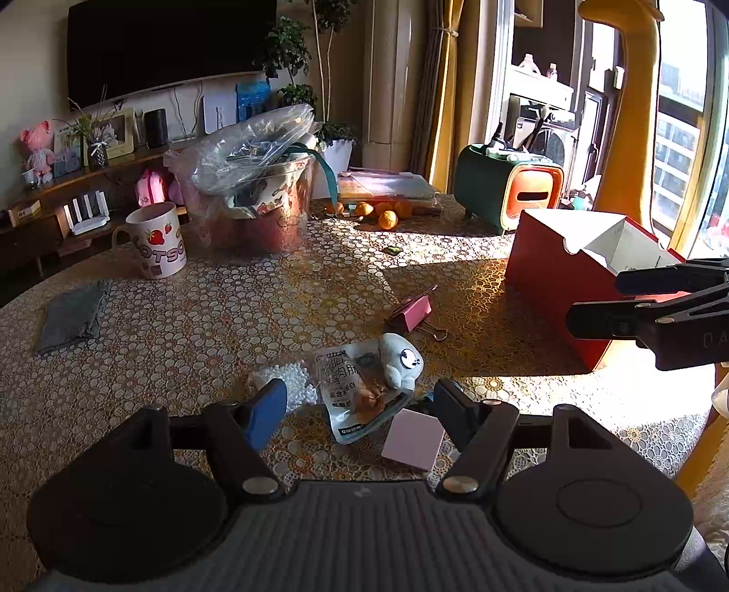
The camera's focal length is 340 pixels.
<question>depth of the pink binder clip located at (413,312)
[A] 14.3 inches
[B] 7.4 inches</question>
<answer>A</answer>
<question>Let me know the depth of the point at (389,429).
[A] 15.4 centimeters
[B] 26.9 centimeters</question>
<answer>B</answer>
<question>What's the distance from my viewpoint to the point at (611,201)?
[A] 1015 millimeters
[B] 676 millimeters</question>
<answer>B</answer>
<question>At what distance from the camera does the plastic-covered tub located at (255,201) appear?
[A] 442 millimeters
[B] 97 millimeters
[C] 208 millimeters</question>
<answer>A</answer>
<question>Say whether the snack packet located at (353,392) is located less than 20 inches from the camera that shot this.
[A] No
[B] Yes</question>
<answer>B</answer>
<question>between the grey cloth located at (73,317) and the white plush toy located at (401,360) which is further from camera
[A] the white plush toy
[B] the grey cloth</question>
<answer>B</answer>
